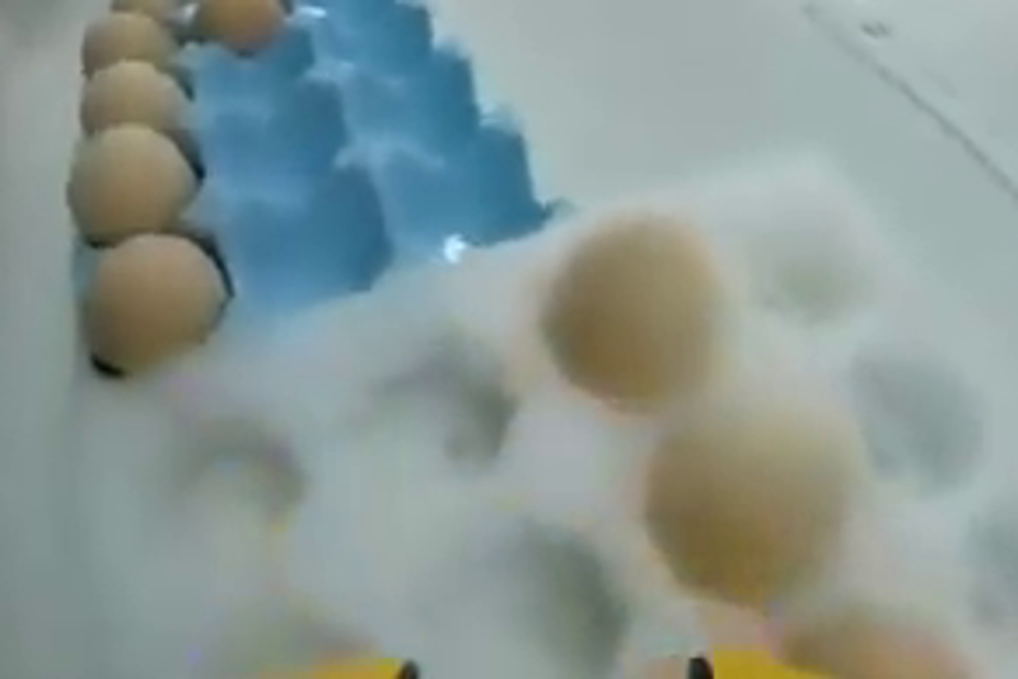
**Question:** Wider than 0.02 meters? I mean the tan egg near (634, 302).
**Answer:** Yes

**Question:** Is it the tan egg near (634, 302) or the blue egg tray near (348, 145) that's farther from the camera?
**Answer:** The blue egg tray

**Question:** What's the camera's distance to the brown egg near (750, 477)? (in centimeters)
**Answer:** Roughly 14.0 centimeters

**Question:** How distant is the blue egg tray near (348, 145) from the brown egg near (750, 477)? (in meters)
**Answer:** Roughly 0.153 meters

